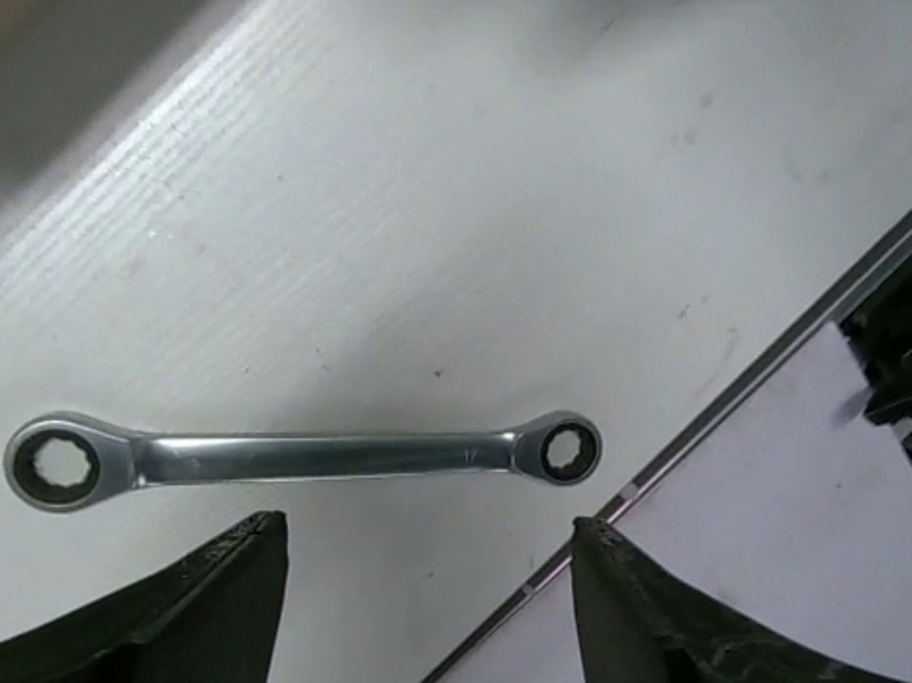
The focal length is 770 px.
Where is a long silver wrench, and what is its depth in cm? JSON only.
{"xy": [302, 451], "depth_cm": 30.3}
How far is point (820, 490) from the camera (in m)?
0.383
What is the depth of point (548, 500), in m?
0.344
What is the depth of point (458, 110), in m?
0.289
